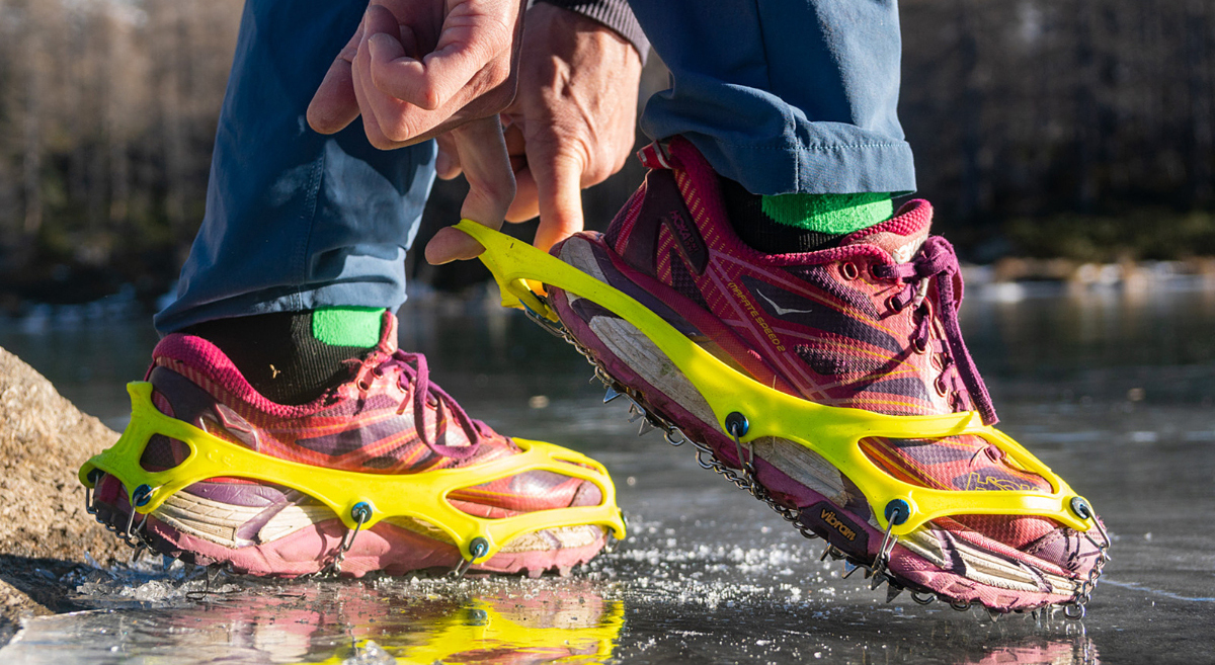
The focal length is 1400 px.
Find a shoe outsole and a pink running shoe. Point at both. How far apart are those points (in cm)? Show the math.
Shoe outsole: at (800, 492), depth ≈ 66.7 cm
Pink running shoe: at (836, 361), depth ≈ 67.7 cm
Difference across the image ≈ 6.4 cm
Depth difference = 67.7 - 66.7 = 1.0 cm
Total distance = √(difference across the image² + depth difference²) = √(6.4² + 1.0²) = 6.5 cm
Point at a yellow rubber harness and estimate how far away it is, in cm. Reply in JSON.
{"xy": [352, 487], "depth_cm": 74.2}
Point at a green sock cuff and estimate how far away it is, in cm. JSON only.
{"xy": [828, 212], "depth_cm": 70.1}
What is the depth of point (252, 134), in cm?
76.9
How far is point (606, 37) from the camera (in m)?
0.843
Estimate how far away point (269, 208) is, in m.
0.759
